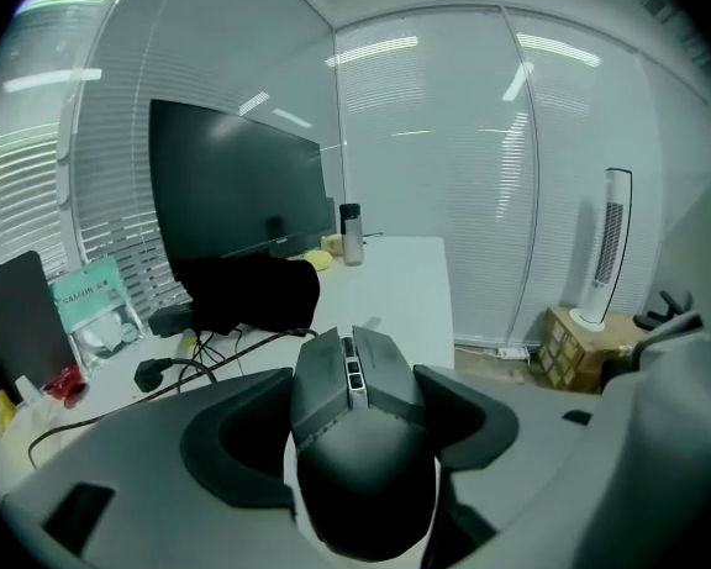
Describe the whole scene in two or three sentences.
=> A wide-angle view shows a room with glass walls and closed blinds, where a white desk holds a dark monitor, a bottle with a black lid, loose cables and a teal-topped packet. A dark object shaped like a computer mouse sits between black gripper jaws in the foreground. On the right, a white tower-style appliance stands on a cardboard box on the floor.
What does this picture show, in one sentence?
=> It shows a gripper's view of an office desk with a monitor and cables, with a dark mouse-shaped object between the jaws up front.
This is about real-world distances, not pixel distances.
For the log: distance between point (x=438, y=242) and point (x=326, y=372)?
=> Measured point to point, point (x=438, y=242) and point (x=326, y=372) are 36.5 in apart.
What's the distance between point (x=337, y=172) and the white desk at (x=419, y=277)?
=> From point (x=337, y=172) to the white desk at (x=419, y=277) it is 37.0 in.
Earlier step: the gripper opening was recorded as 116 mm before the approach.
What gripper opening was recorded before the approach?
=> The recorded gripper opening was 116 mm.
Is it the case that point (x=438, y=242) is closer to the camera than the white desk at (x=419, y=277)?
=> nope
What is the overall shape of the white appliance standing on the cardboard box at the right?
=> A tall, narrow tower
